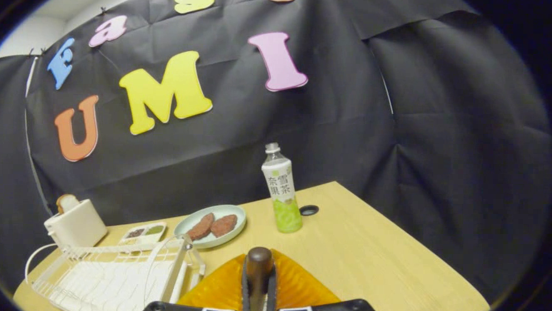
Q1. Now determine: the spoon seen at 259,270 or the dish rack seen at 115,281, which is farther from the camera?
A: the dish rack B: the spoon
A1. A

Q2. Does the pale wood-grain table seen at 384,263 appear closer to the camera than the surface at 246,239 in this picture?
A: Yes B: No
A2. A

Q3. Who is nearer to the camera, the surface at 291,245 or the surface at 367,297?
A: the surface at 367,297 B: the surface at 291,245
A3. A

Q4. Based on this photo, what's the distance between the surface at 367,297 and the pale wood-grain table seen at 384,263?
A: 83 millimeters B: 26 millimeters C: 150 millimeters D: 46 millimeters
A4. A

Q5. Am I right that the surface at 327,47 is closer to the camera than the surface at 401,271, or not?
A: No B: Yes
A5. A

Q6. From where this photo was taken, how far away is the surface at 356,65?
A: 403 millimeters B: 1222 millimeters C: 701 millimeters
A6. C

